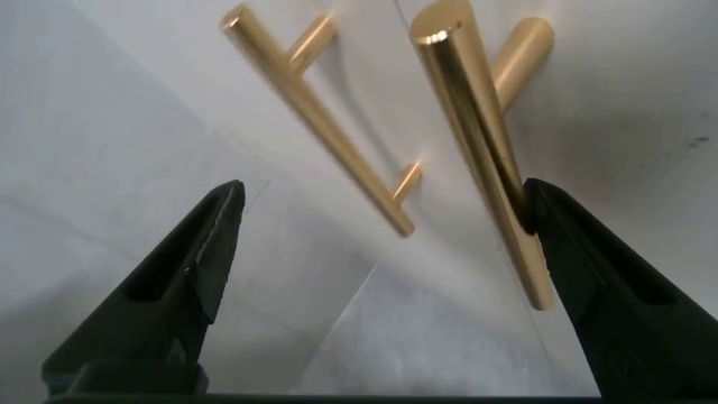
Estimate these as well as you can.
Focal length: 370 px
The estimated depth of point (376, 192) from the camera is 187 mm.
